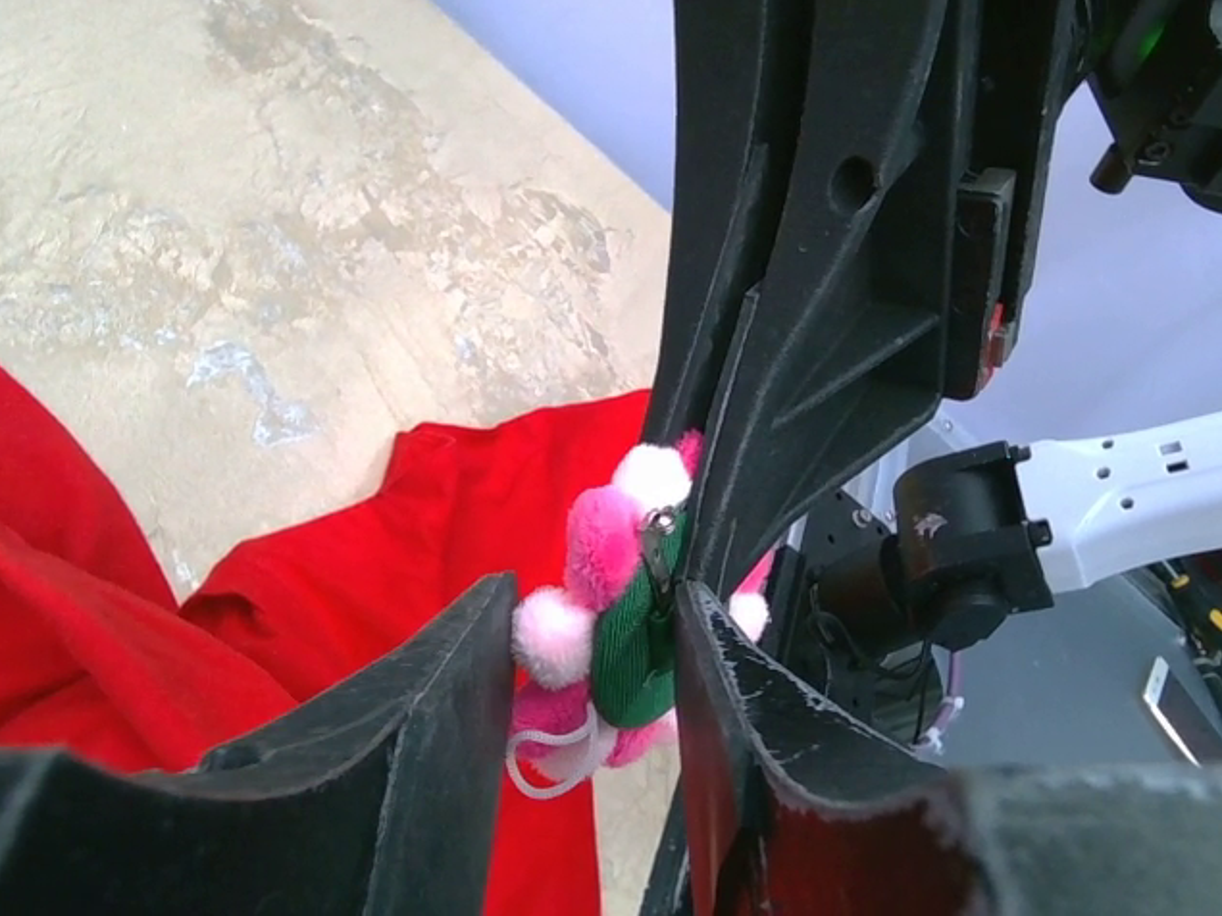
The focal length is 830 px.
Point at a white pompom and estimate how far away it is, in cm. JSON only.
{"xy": [555, 622], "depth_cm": 13.7}
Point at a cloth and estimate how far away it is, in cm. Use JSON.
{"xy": [4, 636], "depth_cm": 24.3}
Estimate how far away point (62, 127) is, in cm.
37.0
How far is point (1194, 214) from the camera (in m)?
0.57
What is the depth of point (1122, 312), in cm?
62.6
